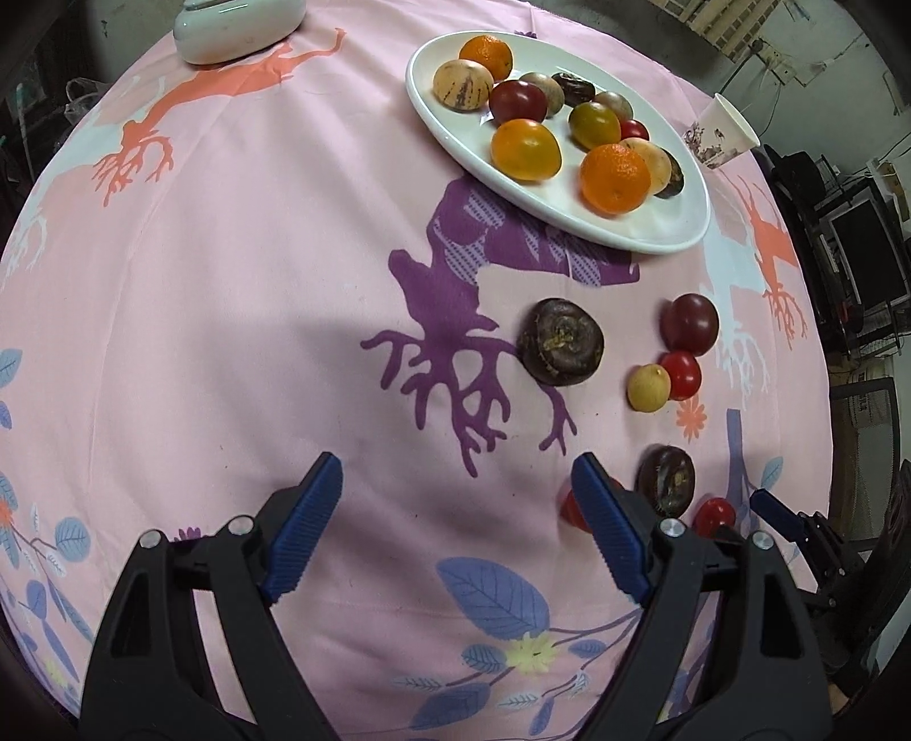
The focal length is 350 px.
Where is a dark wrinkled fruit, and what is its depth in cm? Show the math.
Pixel: (561, 343)
Opposite edges: (546, 385), (575, 305)
Size in pixels = √((575 - 546)² + (385 - 305)²) = 85 px
True size ≈ 4.2 cm
Distance = focal length · true size / size in pixels = 350 · 4.2 / 85 = 17.3 cm
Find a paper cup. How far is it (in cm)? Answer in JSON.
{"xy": [710, 147], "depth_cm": 24.7}
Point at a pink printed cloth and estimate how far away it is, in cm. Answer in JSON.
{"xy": [251, 271], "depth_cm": 15.0}
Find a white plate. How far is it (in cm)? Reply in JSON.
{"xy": [659, 227], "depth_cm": 21.5}
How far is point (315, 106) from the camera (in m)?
0.179
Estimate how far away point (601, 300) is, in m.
0.192
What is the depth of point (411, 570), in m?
0.137
